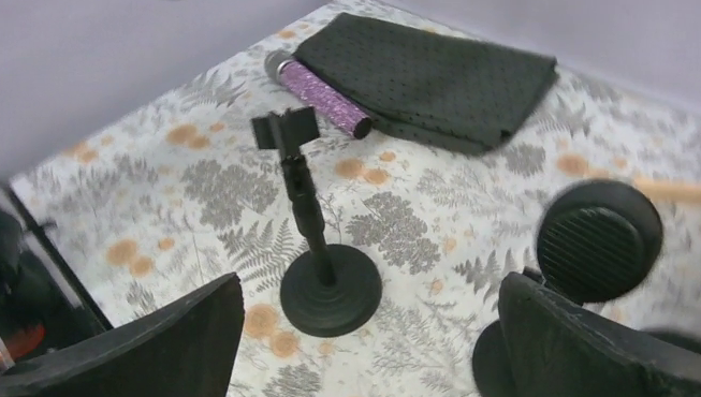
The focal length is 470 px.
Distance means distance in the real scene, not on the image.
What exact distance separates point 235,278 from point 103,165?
0.644 m

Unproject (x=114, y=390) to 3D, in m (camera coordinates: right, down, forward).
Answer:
(-0.039, 0.032, 0.076)

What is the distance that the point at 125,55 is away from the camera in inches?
30.45

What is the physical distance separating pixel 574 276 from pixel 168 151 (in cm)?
65.2

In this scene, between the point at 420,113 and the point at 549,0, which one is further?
the point at 549,0

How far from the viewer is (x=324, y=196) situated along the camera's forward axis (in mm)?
599

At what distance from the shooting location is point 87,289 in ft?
1.799

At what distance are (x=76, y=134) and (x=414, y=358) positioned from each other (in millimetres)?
660

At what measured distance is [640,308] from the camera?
17.41 inches

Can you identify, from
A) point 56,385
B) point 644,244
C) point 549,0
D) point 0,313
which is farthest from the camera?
point 549,0

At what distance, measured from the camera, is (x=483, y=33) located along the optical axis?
815 mm

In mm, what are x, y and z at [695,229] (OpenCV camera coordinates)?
(385, 34, 494)

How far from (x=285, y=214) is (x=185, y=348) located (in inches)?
19.09

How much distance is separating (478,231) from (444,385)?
187mm

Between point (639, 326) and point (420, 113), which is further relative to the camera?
point (420, 113)

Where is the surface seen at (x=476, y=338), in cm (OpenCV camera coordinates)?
(12.4, 13.8, 44.5)

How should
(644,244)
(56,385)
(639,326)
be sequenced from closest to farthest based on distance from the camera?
(56,385), (644,244), (639,326)

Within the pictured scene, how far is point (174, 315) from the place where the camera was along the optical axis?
10.4cm

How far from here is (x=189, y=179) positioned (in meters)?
0.652

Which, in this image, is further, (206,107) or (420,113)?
(206,107)

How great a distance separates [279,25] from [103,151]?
0.430m

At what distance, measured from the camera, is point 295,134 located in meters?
0.345

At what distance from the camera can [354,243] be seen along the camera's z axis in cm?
54.3
